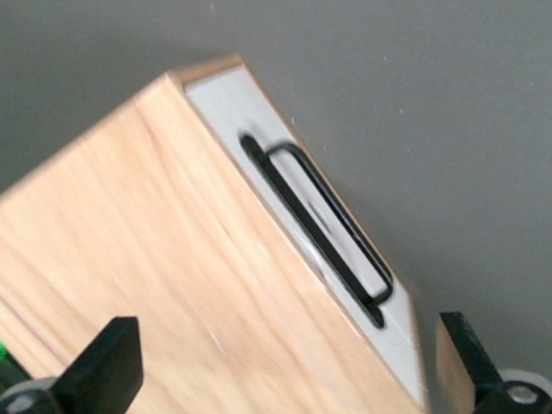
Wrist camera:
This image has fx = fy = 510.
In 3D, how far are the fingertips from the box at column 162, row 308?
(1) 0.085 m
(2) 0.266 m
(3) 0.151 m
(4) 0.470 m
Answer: 2
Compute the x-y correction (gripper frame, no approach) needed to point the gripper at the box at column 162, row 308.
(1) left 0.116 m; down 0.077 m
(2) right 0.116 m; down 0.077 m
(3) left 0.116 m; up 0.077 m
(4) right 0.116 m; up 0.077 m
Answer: 1
